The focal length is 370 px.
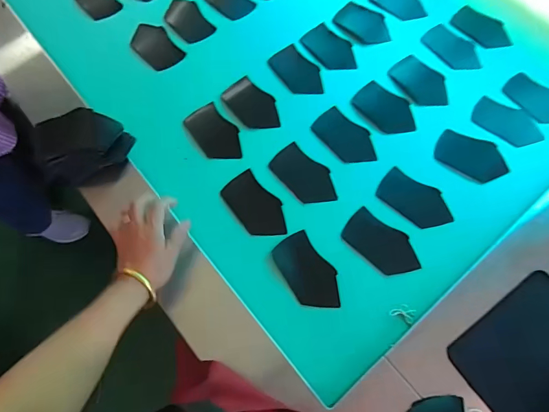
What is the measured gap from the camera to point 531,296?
1.805 feet

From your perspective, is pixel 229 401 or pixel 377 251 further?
pixel 377 251

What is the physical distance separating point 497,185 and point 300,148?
1.157 feet

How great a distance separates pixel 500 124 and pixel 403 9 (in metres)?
0.341

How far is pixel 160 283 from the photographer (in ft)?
1.605

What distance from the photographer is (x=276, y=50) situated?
2.547 ft

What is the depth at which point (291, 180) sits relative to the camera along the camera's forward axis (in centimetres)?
65.9

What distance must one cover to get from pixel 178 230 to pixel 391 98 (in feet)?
1.552

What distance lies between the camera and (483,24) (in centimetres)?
80.8

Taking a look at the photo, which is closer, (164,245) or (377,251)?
(164,245)

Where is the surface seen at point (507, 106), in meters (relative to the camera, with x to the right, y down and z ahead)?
(0.466, -0.199, 0.740)

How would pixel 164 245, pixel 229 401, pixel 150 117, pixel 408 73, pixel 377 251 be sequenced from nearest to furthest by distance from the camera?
pixel 229 401 < pixel 164 245 < pixel 377 251 < pixel 150 117 < pixel 408 73

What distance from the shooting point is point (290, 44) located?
78.1 cm

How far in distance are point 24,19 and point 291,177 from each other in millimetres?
656

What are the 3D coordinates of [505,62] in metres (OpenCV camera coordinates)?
(0.478, -0.297, 0.766)

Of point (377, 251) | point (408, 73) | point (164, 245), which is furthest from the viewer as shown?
point (408, 73)

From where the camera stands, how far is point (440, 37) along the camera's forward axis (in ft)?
2.604

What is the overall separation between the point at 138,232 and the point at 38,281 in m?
1.125

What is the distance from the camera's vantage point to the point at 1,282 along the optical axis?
1570 mm

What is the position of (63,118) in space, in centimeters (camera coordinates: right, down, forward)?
(-33.5, -14.0, 58.9)

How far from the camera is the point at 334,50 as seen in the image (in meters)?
0.776

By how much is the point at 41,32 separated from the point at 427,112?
796 millimetres
